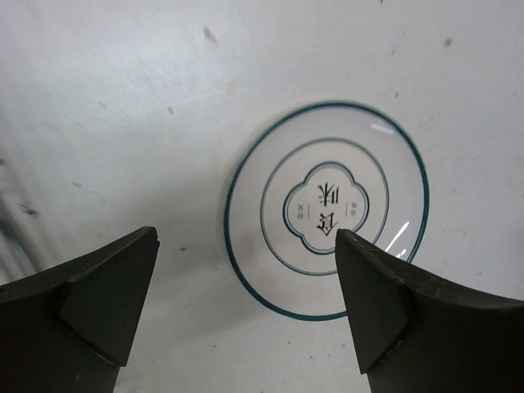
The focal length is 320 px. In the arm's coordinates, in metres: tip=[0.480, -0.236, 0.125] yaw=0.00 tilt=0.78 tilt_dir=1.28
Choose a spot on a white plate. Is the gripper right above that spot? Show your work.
White plate: at (336, 165)
Going straight down, the gripper lands at: (212, 202)
Offset right in the image ≈ 0.103 m
Offset up in the image ≈ 0.027 m
Image right, in the arm's axes = (cos(yaw), sin(yaw)) = (cos(0.00), sin(0.00)) = (1.000, 0.000)
Image up, in the arm's axes = (-sin(yaw), cos(yaw)) = (0.000, 1.000)
Move = offset right · image right + offset up · image up = 0.103 · (1.000, 0.000) + 0.027 · (0.000, 1.000) = (0.103, 0.027) m
Target = tip + move = (0.480, -0.236) + (0.103, 0.027) = (0.583, -0.209) m
Length of the move = √(0.103² + 0.027²) = 0.106 m
Lined up (within 0.02 m)? 0.106 ≥ 0.02, so no
